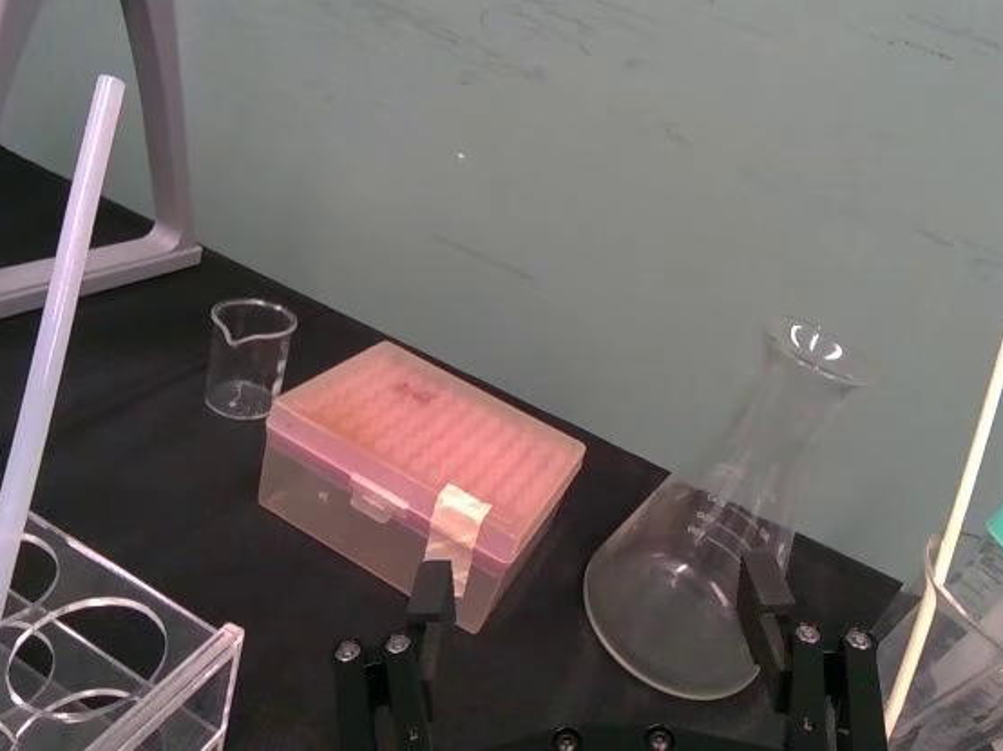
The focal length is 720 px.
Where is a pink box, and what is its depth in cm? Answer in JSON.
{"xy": [386, 429], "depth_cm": 29.9}
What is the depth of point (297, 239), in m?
0.788
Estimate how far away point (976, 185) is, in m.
0.559
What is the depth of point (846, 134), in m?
0.578
